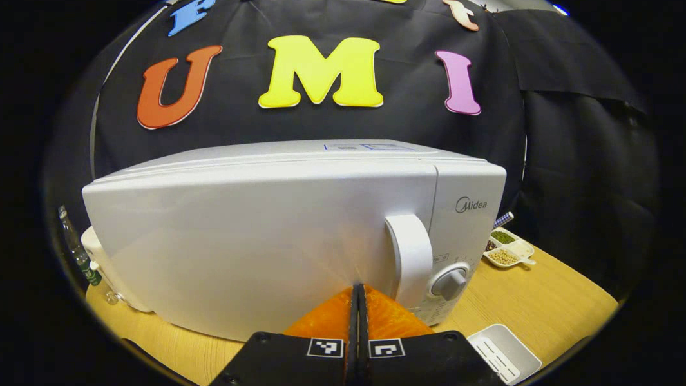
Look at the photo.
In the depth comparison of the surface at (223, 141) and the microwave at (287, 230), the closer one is the microwave at (287, 230).
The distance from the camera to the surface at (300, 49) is 0.448 m.
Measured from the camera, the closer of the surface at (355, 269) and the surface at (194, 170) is the surface at (194, 170).
